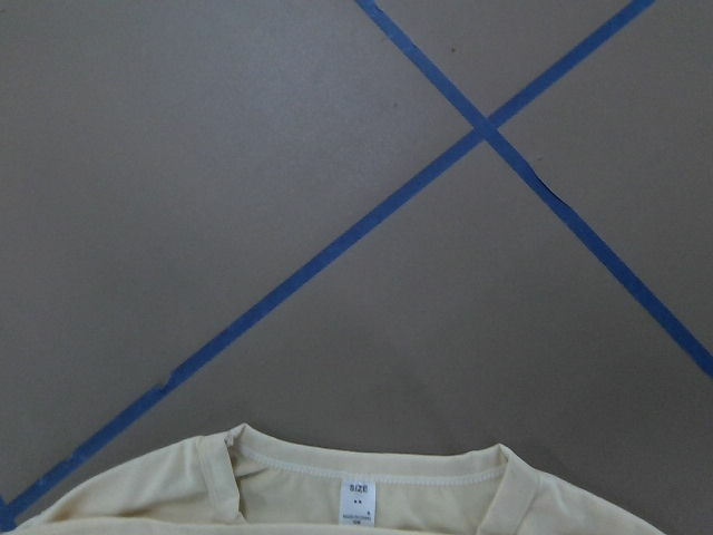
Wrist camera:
> Please tell me the depth of the spot at pixel (510, 91) as seen from the camera.
33.7 centimeters
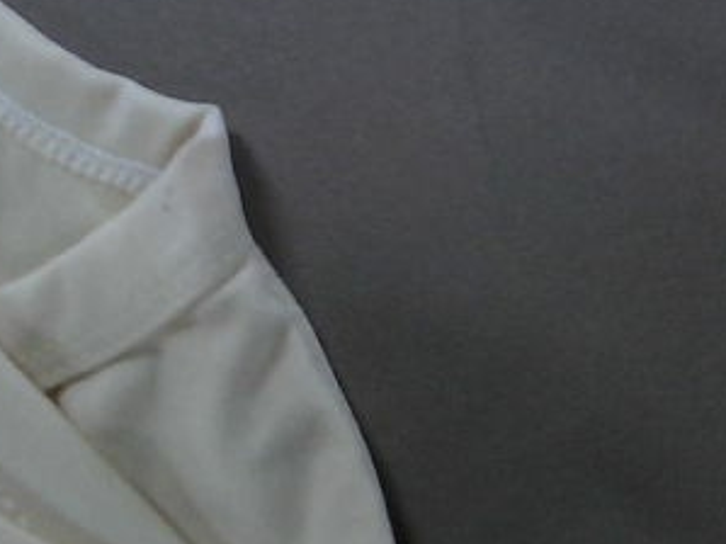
> Please tell me the depth of the spot at pixel (105, 246) as seen from the camera.
16.8 centimeters
